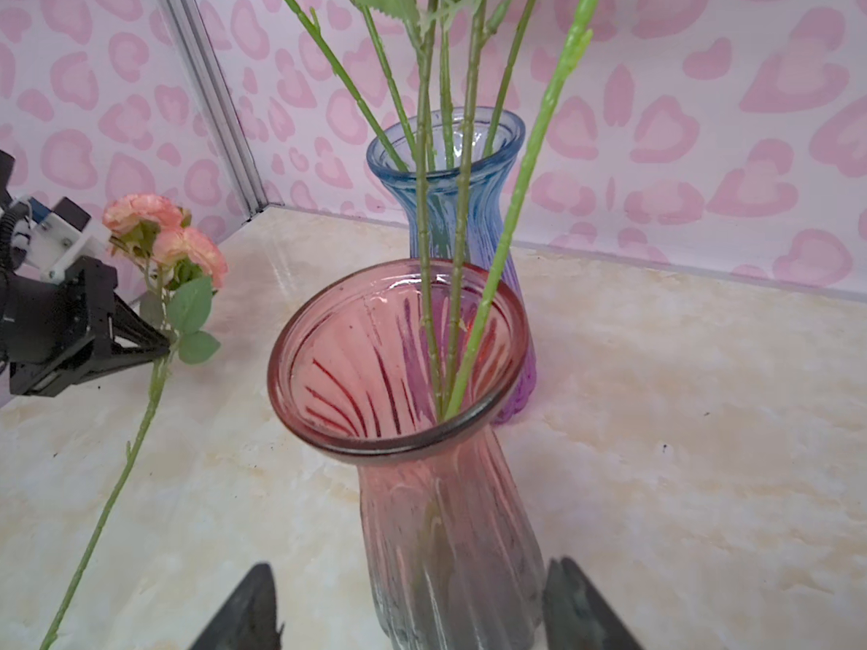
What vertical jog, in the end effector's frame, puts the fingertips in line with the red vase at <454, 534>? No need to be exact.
down by 9 cm
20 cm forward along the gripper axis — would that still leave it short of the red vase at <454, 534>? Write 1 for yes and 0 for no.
0
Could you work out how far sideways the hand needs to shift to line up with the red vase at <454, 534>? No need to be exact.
right by 2 cm
